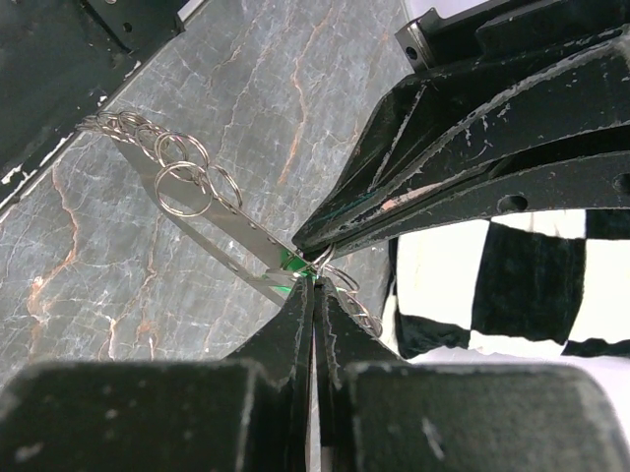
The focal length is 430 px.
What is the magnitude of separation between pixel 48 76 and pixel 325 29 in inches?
10.66

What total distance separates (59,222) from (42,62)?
0.10m

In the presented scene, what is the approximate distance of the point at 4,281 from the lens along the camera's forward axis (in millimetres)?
270

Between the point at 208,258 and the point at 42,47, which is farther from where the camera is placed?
the point at 208,258

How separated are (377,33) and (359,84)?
0.07 metres

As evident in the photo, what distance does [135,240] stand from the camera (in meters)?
0.33

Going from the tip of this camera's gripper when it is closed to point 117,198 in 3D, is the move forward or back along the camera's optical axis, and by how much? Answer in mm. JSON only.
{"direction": "forward", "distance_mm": 163}

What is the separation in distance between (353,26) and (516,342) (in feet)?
1.56

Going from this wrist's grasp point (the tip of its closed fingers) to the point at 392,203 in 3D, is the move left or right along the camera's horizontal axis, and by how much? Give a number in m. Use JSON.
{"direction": "right", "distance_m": 0.027}

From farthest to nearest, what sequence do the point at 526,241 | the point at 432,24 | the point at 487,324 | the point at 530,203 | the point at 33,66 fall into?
the point at 487,324 → the point at 526,241 → the point at 33,66 → the point at 432,24 → the point at 530,203

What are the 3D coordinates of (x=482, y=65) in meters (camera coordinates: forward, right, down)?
(0.137, 0.055, -0.055)

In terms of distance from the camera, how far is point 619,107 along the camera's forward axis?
10.5cm

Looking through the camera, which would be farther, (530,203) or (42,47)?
(42,47)

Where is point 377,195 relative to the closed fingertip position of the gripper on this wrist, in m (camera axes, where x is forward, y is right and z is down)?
(0.001, 0.022, -0.032)

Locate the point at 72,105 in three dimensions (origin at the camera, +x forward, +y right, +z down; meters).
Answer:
(0.276, -0.157, -0.085)

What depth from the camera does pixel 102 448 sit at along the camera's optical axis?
30mm

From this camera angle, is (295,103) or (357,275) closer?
(295,103)

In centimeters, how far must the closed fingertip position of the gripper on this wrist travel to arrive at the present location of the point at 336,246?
2.2

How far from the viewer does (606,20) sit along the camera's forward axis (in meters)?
0.10

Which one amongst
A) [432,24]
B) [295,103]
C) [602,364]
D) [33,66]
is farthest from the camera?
[602,364]

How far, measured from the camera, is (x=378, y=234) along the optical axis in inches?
6.23

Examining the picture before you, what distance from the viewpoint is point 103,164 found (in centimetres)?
30.0

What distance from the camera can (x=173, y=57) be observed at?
32.1 cm

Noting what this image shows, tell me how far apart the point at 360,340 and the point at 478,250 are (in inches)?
20.56

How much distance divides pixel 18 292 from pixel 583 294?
23.68 inches

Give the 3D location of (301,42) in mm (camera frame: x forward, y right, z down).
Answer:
(414, -13, -189)

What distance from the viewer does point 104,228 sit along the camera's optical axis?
31.1 cm
